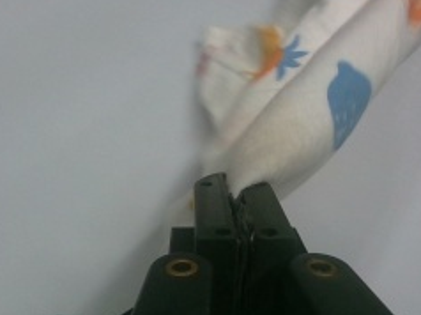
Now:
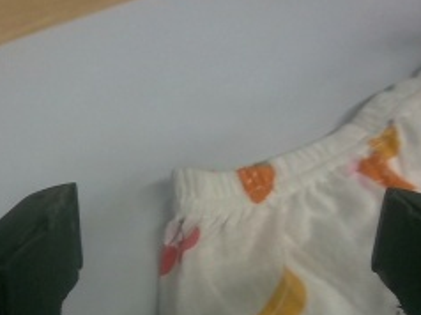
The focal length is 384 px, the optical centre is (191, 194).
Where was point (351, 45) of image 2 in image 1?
out of view
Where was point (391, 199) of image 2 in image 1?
on the gripper
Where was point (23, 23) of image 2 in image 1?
out of view
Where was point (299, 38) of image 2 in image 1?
out of view
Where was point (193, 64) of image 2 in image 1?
out of view
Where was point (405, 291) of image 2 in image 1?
on the gripper
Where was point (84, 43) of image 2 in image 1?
out of view
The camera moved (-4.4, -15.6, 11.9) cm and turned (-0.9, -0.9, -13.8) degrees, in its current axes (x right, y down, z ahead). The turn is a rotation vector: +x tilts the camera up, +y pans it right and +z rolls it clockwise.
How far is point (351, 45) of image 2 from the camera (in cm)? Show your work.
In image 1: out of view, so can't triangulate
Depth by eye ≈ 22.1 cm
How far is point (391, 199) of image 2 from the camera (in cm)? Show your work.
In image 1: it moves with the camera, so can't triangulate
Depth by eye ≈ 8.9 cm
